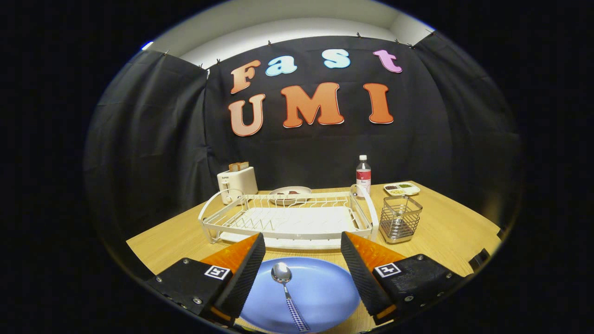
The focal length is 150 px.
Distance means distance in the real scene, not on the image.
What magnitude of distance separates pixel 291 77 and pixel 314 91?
198 mm

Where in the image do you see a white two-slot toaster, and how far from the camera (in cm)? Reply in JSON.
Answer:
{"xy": [237, 183], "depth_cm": 59.6}

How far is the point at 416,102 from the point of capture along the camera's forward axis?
642 mm

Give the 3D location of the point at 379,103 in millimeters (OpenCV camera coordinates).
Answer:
(452, -459, 707)

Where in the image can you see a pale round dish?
(290, 191)

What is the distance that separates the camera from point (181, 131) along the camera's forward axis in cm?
73.5

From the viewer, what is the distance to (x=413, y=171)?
739mm

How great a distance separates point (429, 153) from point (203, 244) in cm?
117.6

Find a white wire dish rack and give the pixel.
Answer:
(287, 218)

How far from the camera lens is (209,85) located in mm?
833

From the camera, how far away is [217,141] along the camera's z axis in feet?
3.013

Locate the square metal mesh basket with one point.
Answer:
[400,219]

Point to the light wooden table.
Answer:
[445, 232]

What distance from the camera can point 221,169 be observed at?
3.150ft

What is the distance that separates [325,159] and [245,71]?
92.2 cm

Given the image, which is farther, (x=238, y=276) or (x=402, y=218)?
(x=402, y=218)

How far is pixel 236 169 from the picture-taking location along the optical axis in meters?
0.656

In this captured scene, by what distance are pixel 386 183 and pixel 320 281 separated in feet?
2.518

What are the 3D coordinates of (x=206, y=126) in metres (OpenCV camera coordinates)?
(-0.674, -0.377, 0.886)

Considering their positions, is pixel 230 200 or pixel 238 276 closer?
pixel 238 276

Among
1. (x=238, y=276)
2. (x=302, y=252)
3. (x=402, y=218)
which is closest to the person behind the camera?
(x=238, y=276)

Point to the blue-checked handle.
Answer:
(296,313)

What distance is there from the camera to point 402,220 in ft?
0.854
